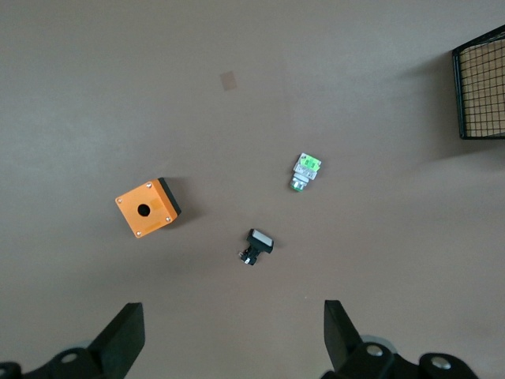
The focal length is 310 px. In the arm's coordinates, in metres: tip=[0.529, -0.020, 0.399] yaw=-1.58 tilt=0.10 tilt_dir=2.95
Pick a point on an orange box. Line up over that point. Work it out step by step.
Orange box: at (150, 207)
Where the gripper would land: (253, 186)
Offset right in the picture: about -0.170 m
Offset up in the picture: about -0.021 m
Picture right, in the arm's axes = (cos(yaw), sin(yaw)) = (cos(-1.58), sin(-1.58)) = (-0.009, -1.000)
Picture up, in the arm's axes = (-sin(yaw), cos(yaw)) = (1.000, -0.009)
Move = offset right * picture right + offset up * picture up = -0.170 * (-0.009, -1.000) + (-0.021) * (1.000, -0.009) = (-0.019, 0.170) m
Goal = tip + move = (0.529, -0.020) + (-0.019, 0.170) = (0.510, 0.150) m
Length of the move = sqrt((-0.019)^2 + 0.170^2) = 0.171 m
Lined up before moving (within 0.02 m)? 0.171 >= 0.02, so no
